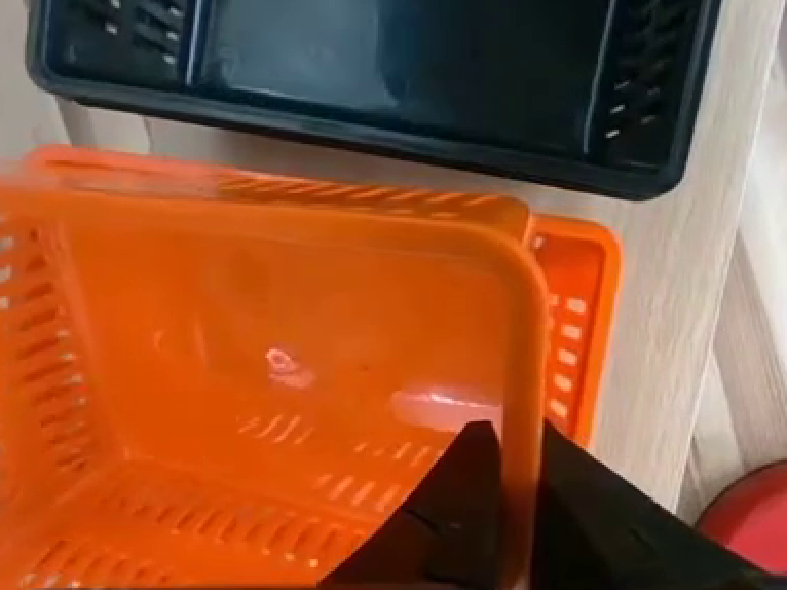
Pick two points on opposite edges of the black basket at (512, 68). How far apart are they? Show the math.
Real size ~ 15.6 cm
Edge pixels: (38, 81), (701, 81)
Apparent size = 701 - 38 = 663 px
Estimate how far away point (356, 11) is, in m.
0.21
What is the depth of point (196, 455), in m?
0.19
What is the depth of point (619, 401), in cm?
22.8
